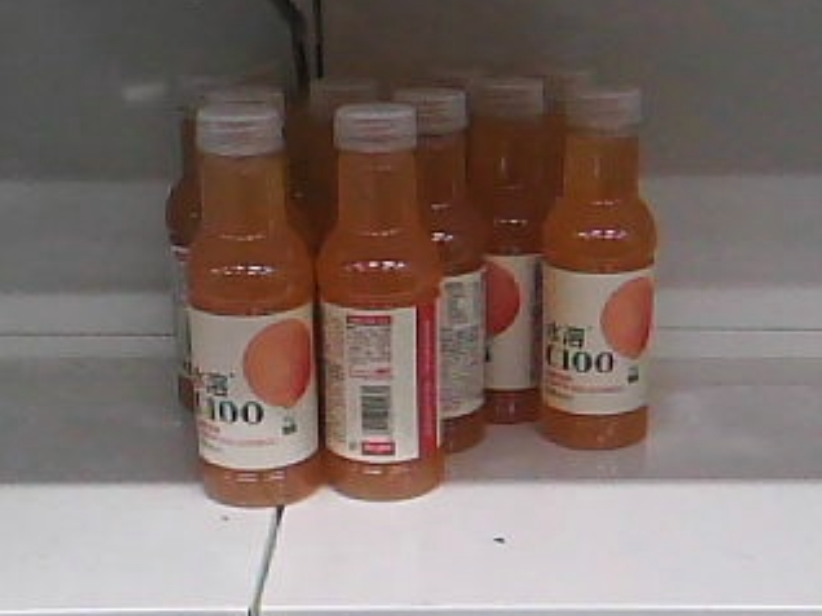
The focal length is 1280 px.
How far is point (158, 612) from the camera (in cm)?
56.8
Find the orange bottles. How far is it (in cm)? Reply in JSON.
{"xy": [381, 309], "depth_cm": 62.5}
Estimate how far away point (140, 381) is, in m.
0.829
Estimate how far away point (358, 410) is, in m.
0.649
